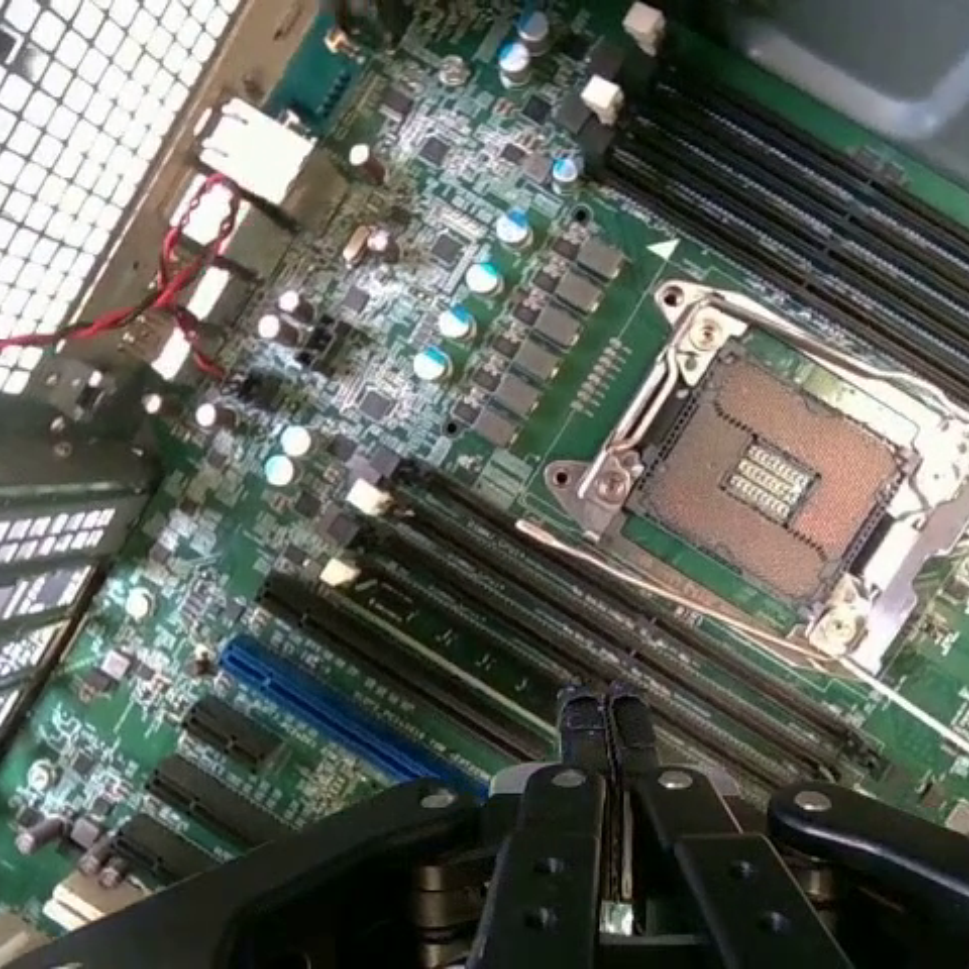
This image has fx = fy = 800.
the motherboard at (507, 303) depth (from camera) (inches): 8.4
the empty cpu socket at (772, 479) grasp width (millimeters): 58
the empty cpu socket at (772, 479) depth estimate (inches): 8.3
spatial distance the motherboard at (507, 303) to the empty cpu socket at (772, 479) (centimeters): 8.5
